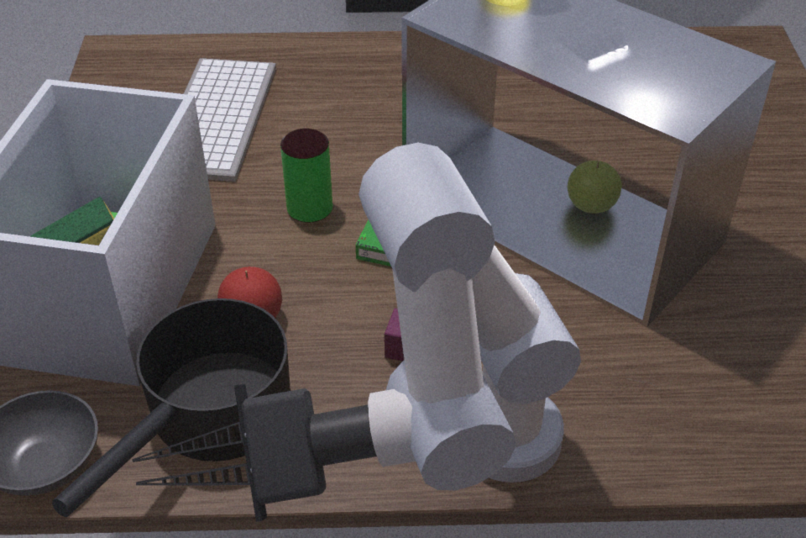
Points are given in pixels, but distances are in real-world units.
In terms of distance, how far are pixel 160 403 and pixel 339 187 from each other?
0.515 metres

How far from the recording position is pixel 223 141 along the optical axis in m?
1.629

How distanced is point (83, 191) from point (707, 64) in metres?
0.853

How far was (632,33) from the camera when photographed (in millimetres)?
1333

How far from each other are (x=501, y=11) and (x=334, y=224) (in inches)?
14.83

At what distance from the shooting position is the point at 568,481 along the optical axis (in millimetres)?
1204

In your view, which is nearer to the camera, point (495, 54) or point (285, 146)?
point (495, 54)

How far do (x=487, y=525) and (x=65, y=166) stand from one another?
4.006 ft

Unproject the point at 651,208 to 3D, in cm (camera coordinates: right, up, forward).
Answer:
(35.4, 8.7, 153.0)

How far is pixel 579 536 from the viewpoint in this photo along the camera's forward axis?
2228mm

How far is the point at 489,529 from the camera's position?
2241mm

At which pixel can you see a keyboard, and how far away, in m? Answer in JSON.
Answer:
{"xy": [228, 110], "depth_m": 1.692}

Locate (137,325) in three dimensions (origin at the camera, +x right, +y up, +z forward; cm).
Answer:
(-31.5, -6.7, 127.1)

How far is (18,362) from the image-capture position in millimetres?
1318

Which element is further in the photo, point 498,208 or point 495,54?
point 498,208

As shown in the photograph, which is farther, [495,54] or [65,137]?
[65,137]

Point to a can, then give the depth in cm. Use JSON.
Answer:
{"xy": [306, 175], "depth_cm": 145.6}

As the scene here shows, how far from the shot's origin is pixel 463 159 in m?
1.612

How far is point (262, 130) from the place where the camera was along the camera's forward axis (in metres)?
1.677
